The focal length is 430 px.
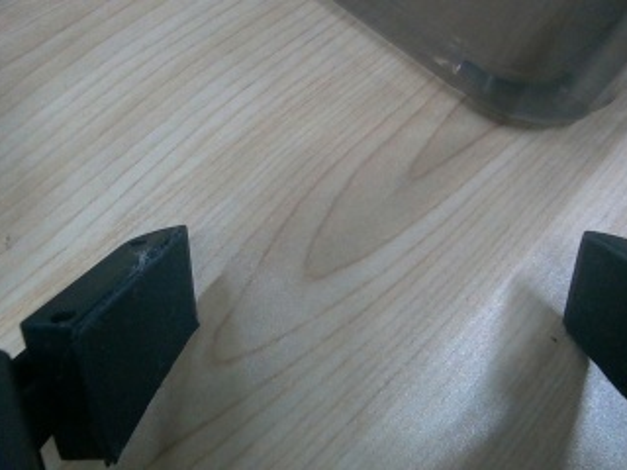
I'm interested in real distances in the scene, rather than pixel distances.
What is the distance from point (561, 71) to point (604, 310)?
60mm

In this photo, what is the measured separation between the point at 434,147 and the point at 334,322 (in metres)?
0.057

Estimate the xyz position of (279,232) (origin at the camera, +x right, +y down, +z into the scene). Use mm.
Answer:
(-9, -1, 109)

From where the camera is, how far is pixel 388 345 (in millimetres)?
96

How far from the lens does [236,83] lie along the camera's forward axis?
5.22 inches

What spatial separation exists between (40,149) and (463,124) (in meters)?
0.121

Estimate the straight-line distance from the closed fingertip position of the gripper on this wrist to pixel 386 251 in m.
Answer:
0.008

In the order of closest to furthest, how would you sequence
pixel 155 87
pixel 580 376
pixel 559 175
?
1. pixel 580 376
2. pixel 559 175
3. pixel 155 87

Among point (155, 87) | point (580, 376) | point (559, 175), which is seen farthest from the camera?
point (155, 87)

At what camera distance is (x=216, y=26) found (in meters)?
0.145

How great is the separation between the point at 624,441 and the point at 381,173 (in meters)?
0.082

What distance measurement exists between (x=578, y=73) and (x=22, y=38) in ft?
0.555

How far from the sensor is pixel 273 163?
11.9cm

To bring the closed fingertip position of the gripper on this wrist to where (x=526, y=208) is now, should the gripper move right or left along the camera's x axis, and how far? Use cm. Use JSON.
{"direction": "right", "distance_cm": 3.9}

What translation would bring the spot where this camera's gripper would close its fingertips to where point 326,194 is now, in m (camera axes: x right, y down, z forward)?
(-0.013, -0.018, 0.001)

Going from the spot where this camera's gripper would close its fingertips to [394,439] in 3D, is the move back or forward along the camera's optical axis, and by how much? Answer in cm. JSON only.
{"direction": "back", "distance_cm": 2.6}

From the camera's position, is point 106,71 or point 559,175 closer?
point 559,175

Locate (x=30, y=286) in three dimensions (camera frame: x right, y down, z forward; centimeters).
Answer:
(-6.8, 1.3, 10.6)

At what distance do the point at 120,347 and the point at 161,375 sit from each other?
1.5 centimetres

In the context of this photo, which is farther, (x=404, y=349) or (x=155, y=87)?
(x=155, y=87)

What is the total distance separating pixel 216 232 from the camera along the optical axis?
0.110m

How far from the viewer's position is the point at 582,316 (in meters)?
0.082

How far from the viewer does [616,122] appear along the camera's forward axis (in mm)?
119

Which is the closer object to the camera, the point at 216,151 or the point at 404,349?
the point at 404,349

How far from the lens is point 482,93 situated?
127mm

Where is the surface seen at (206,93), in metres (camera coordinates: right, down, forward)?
(-0.032, -0.043, 0.131)

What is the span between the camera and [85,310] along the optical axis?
0.063 meters
